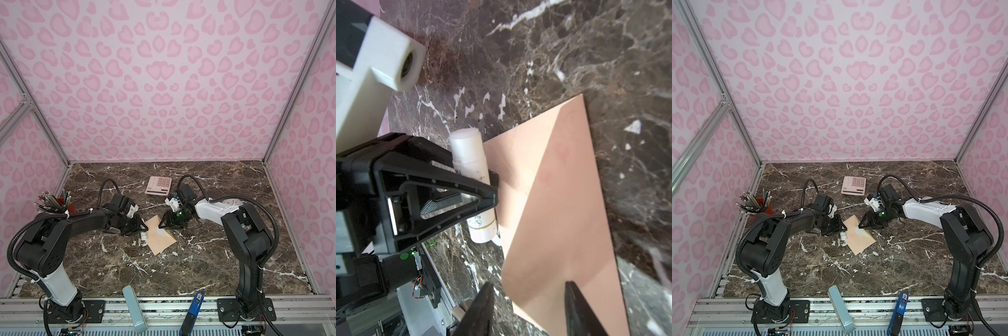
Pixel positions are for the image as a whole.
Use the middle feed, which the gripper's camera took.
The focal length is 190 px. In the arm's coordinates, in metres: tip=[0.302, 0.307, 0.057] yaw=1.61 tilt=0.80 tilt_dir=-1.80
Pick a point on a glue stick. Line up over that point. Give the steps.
Glue stick: pixel (470, 162)
Where the gripper would land: (525, 276)
Error right in the image ≈ -0.070 m
Error up in the image ≈ 0.040 m
Image right, in the arm's axes = (cos(yaw), sin(yaw)) = (cos(1.61), sin(1.61)) = (-0.039, 0.999)
Image up, in the arm's axes = (-sin(yaw), cos(yaw)) = (-0.999, -0.039)
Move = error right · image right + error up · image up = -0.070 · (-0.039, 0.999) + 0.040 · (-0.999, -0.039) = (-0.037, -0.071) m
Target = tip + move = (0.302, 0.307) + (-0.037, -0.071) = (0.265, 0.236) m
Length of the move = √((-0.037)² + (-0.071)²) = 0.080 m
Lined up already (within 0.02 m)? 0.080 ≥ 0.02, so no
